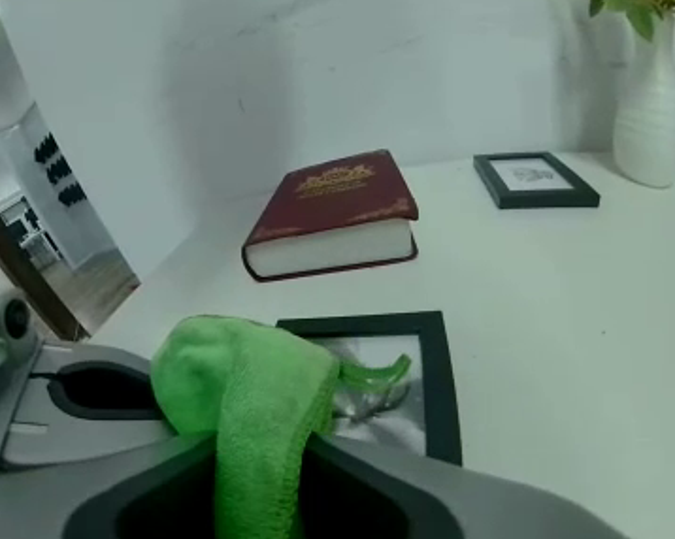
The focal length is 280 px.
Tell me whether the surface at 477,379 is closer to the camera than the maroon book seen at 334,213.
Yes.
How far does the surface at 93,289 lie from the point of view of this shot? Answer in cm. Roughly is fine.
253 cm.
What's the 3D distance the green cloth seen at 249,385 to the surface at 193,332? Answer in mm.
44 mm.
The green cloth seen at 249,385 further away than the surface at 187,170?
No.
